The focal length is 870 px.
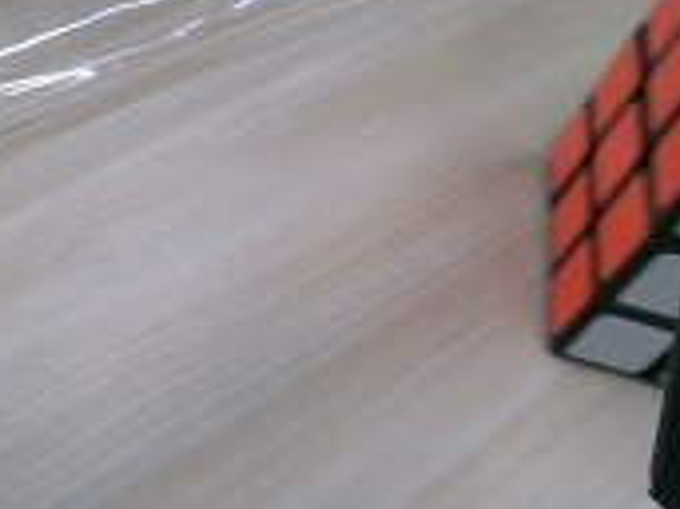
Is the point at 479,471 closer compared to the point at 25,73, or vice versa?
the point at 479,471

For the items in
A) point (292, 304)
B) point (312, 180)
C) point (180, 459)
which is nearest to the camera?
point (180, 459)

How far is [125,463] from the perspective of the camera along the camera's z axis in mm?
137

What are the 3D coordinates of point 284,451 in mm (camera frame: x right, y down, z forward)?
(-10, 34, 146)

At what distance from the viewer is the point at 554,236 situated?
188 millimetres

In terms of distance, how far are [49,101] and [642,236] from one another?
0.391 feet

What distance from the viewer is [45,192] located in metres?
0.165

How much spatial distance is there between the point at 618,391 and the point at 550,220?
42 millimetres

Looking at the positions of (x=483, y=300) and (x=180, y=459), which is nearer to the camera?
(x=180, y=459)

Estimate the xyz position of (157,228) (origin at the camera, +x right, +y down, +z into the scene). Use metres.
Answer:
(-0.036, -0.005, 0.167)

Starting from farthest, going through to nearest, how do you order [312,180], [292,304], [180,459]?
[312,180], [292,304], [180,459]

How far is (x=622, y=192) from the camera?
0.162 meters

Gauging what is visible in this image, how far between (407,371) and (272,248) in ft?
0.118

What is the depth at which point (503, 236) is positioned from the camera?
0.192 metres

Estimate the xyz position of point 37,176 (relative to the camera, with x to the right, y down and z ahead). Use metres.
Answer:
(-0.060, -0.016, 0.167)

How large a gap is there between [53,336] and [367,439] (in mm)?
58

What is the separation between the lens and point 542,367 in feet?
0.567

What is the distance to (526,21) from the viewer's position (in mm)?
243

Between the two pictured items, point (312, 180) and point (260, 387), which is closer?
point (260, 387)

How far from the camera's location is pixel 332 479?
146mm

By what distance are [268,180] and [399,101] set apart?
0.045 meters

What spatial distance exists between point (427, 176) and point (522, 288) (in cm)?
3.3

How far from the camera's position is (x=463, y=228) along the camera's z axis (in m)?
0.190
